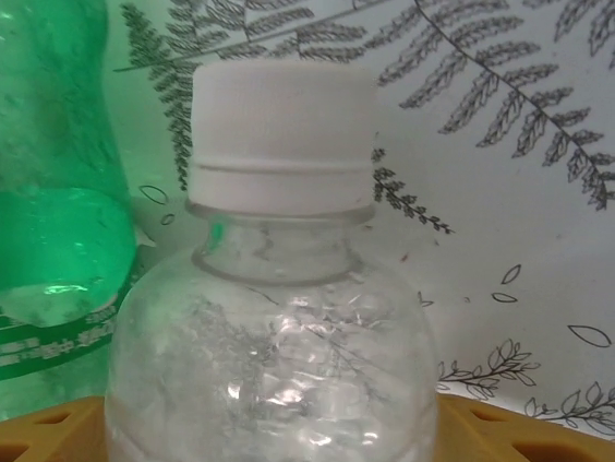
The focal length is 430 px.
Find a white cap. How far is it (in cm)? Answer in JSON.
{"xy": [284, 128], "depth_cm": 6.9}
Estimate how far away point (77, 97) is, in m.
0.122
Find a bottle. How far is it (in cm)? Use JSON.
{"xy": [272, 393], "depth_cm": 7.6}
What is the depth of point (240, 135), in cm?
7.0
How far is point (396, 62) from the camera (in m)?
0.089
